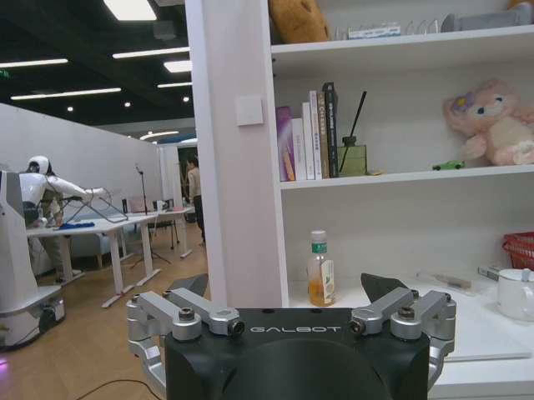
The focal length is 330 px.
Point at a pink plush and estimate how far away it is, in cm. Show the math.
Position in the image: (486, 114)
Edges: (488, 81), (488, 159)
Size in pixels = 159 - 81 = 78 px
Physical size ≈ 24.6 cm
Depth = focal length * physical size / size in pixels = 330 * 24.6 / 78 = 104.1 cm
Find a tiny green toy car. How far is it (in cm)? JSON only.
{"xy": [455, 164], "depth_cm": 89.8}
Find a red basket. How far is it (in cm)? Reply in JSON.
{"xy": [518, 245], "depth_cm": 99.4}
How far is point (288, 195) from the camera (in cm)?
108.2
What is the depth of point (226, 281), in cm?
112.6
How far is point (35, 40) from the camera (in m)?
5.435
